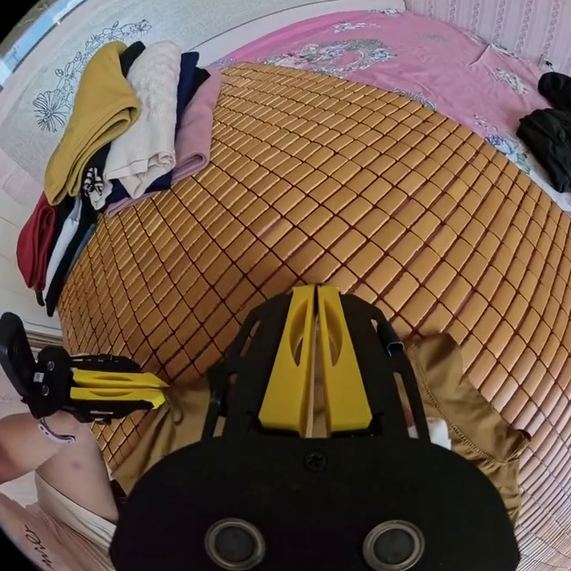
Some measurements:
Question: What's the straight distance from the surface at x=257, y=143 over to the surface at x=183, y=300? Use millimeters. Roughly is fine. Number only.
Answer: 232

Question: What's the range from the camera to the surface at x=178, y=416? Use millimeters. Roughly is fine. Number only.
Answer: 191

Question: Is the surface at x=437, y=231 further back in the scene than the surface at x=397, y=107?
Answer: No.

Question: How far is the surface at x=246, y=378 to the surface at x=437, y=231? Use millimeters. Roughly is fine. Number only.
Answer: 213

